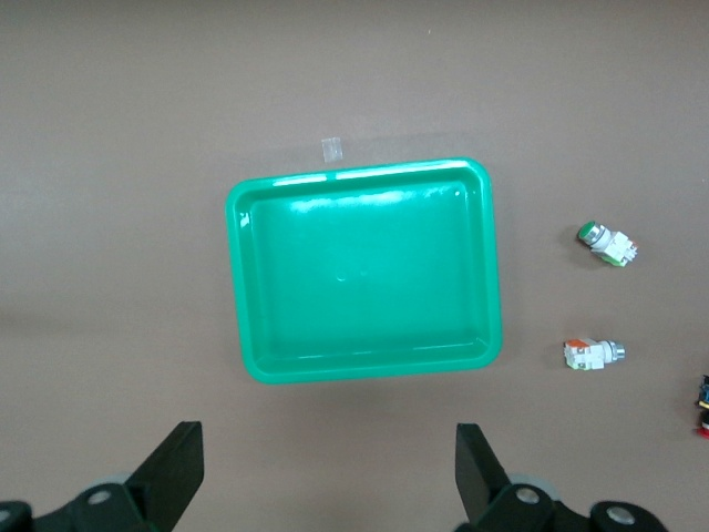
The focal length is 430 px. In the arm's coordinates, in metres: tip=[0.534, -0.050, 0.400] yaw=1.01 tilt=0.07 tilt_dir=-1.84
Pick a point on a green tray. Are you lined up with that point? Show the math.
Green tray: pixel (367, 273)
Where the gripper would land: (371, 284)
Error right in the image ≈ -0.005 m
Error up in the image ≈ 0.016 m
Image right, in the arm's axes = (cos(yaw), sin(yaw)) = (cos(1.01), sin(1.01)) = (0.532, 0.847)
Image up, in the arm's axes = (-sin(yaw), cos(yaw)) = (-0.847, 0.532)
Move = error right · image right + error up · image up = -0.005 · (0.532, 0.847) + 0.016 · (-0.847, 0.532) = (-0.016, 0.004) m
Target = tip + move = (0.534, -0.050) + (-0.016, 0.004) = (0.518, -0.046) m
Distance to move = √((-0.016)² + 0.004²) = 0.016 m
Lined up (within 0.02 m)? 0.016 < 0.02, so yes
